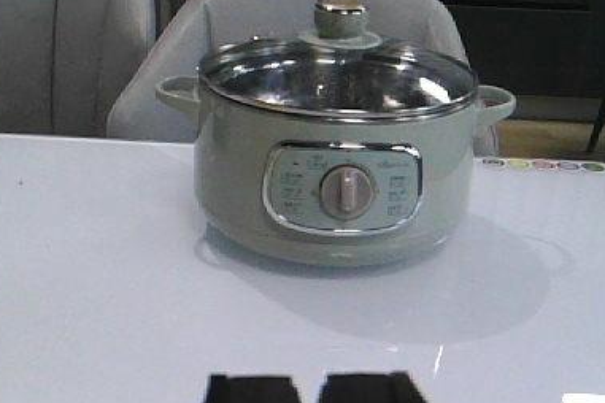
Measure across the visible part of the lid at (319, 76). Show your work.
Physical size: about 22.9 cm
Opposite edges: (200, 68), (476, 88)
Size in the image = sqrt((476 - 200)^2 + (88 - 68)^2) = 277 px
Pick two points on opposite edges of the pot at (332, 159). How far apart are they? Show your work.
Physical size: about 18.5 cm
Opposite edges: (335, 38), (335, 265)
Size in the image = 265 - 38 = 227 px
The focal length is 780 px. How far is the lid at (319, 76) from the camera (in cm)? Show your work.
Distance = focal length * physical size / size in the image = 780 * 22.9 / 277 = 64.5 cm
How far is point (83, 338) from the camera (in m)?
0.543
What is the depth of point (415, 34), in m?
0.983
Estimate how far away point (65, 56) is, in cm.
149.0
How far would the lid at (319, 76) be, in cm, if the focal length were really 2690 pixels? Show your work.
Distance = focal length * physical size / size in the image = 2690 * 22.9 / 277 = 222.4 cm
